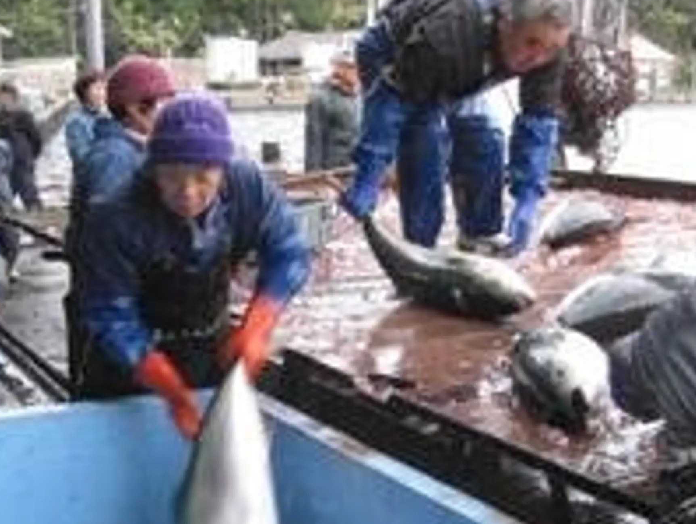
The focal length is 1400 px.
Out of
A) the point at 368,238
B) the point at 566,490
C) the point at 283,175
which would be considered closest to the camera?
the point at 566,490

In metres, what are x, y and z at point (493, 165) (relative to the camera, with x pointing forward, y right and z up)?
(7.29, 0.75, 0.50)

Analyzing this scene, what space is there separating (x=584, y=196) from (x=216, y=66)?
18.4m

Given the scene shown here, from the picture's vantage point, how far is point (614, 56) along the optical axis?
1431cm

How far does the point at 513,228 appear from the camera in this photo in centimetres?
697

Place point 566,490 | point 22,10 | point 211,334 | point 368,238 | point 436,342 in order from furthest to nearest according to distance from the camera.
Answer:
point 22,10, point 368,238, point 436,342, point 211,334, point 566,490

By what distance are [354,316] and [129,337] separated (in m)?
2.04

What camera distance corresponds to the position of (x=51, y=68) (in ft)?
176

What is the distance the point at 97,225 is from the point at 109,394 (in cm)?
64

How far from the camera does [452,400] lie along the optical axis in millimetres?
4333

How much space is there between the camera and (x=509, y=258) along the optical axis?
23.0ft

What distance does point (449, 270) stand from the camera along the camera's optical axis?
581 cm

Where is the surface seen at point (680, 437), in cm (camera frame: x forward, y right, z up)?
(252, 60, -32)

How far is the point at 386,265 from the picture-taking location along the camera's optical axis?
20.3ft

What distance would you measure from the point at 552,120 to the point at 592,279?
1084 mm

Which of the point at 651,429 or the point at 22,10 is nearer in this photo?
the point at 651,429

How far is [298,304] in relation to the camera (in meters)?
6.24

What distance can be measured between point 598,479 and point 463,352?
1.73 metres

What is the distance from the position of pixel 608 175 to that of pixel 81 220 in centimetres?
675

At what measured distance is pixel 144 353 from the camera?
3954 millimetres

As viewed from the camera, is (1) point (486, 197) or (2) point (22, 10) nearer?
(1) point (486, 197)

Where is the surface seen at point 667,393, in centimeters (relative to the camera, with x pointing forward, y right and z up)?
(245, 56, -23)

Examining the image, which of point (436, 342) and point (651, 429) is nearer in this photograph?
point (651, 429)
